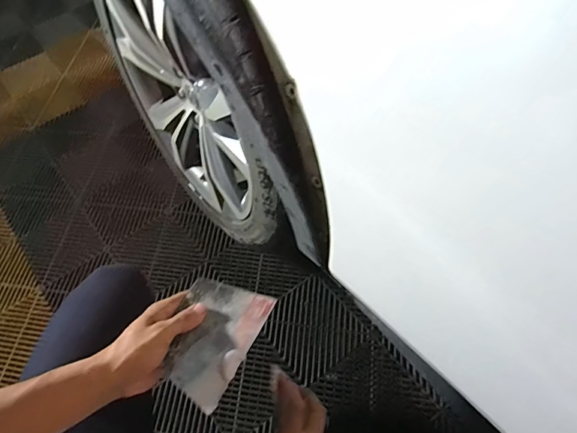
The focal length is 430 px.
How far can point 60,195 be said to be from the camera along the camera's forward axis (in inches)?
47.52

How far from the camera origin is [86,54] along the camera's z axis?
1.588 metres

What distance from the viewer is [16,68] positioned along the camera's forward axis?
1.513 metres

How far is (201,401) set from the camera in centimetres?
43.4

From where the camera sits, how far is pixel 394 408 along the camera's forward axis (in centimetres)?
90.8

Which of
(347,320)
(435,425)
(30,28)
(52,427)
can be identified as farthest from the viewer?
(30,28)

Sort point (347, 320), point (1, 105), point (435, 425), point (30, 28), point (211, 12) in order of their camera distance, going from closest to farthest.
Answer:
point (211, 12), point (435, 425), point (347, 320), point (1, 105), point (30, 28)

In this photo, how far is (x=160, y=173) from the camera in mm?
1241

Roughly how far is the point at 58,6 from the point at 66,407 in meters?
1.918

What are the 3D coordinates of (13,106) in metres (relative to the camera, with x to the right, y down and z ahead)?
(-0.975, -0.390, 1.419)

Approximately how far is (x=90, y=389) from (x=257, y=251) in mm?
740

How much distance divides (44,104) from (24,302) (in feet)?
2.552

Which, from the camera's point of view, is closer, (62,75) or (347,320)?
(347,320)

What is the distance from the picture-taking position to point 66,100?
1454mm

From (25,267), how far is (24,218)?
175mm

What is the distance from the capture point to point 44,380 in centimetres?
39.9

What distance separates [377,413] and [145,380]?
607 millimetres

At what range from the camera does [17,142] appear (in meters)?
1.317

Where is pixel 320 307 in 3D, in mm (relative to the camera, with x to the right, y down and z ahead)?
(73, 222, 1041)

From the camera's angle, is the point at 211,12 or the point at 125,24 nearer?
the point at 211,12

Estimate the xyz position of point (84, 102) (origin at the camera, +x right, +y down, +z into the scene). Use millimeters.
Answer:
(-727, -405, 1455)

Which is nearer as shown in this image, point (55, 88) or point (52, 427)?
point (52, 427)

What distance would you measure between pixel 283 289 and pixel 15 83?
127.5 centimetres
